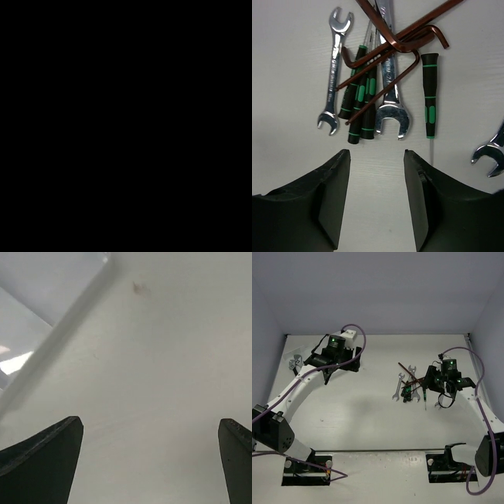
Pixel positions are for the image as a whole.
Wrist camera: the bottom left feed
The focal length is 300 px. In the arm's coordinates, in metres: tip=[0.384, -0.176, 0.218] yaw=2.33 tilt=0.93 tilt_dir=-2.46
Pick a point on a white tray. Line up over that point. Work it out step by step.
White tray: at (71, 315)
Spot straight below the gripper: (138, 411)
Gap right in the picture ~ -0.074 m
Gap up in the picture ~ 0.102 m
Picture right, in the arm's axes = (cos(yaw), sin(yaw)) = (cos(2.33), sin(2.33)) = (-0.688, 0.725)
Picture up, in the arm's axes = (-sin(yaw), cos(yaw)) = (-0.725, -0.688)
Move = gap right * picture right + gap up * picture up = -0.074 * (-0.688, 0.725) + 0.102 * (-0.725, -0.688) = (-0.023, -0.124) m
New position = tip + move = (0.384, -0.176) + (-0.023, -0.124) = (0.361, -0.300) m
Distance to move = sqrt((-0.023)**2 + (-0.124)**2) = 0.126 m
Lined up before moving (within 0.02 m)? 0.126 >= 0.02, so no
